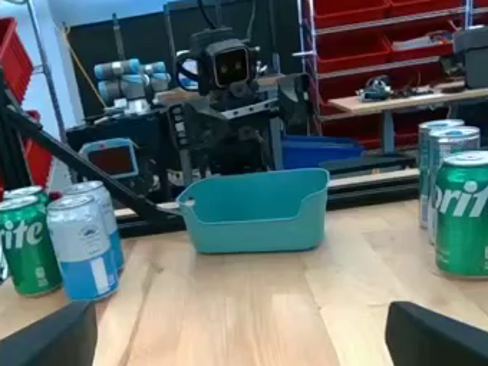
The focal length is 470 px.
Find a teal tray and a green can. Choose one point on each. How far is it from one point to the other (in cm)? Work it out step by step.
Teal tray: at (257, 224), depth ≈ 60.5 cm
Green can: at (20, 217), depth ≈ 56.1 cm
Gap in the image plane ≈ 29.2 cm
Depth gap = 60.5 − 56.1 = 4.4 cm
Total distance = √(gap in the image plane² + depth gap²) = √(29.2² + 4.4²) = 29.5 cm
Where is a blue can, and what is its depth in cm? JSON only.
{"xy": [91, 188], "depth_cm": 58.4}
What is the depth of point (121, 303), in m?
0.549
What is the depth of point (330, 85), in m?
2.881
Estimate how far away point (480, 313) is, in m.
0.414
